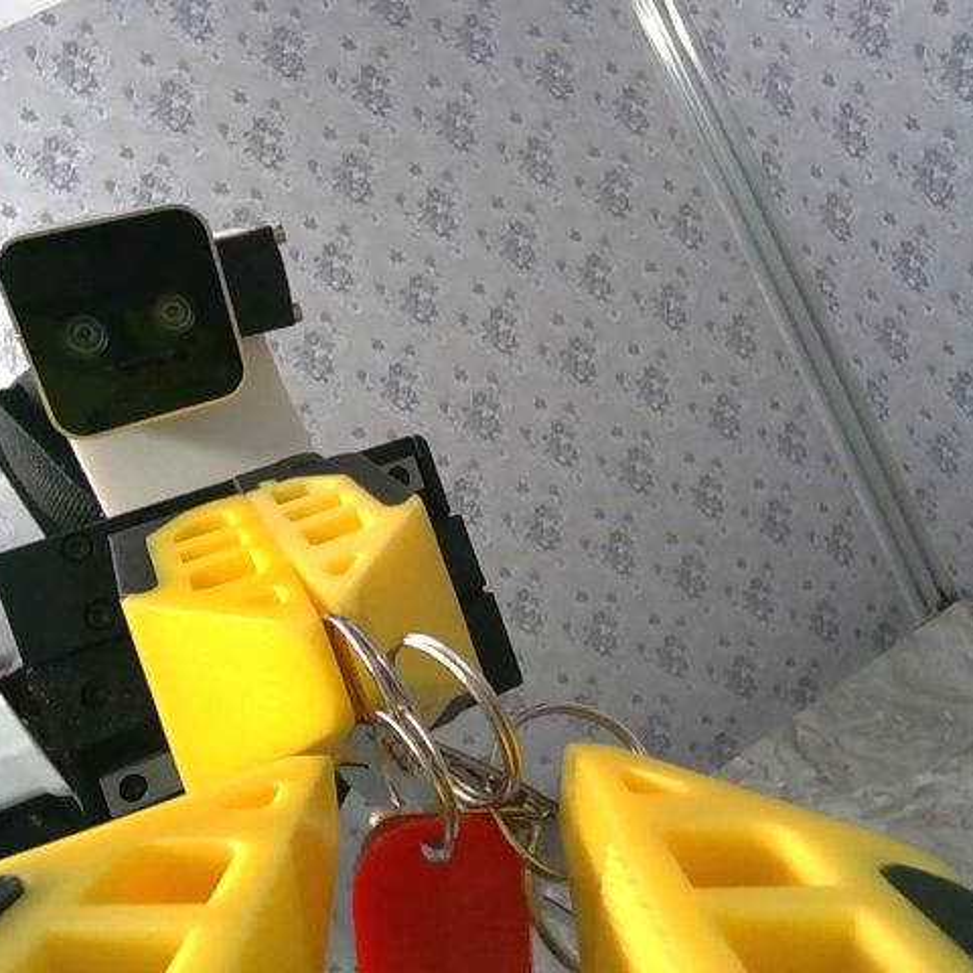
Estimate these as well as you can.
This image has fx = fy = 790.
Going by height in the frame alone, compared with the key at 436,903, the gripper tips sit higher.
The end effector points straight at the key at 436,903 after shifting 1 mm left and 29 mm down.
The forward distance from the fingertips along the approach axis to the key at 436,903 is 7 mm.
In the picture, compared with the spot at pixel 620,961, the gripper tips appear higher.
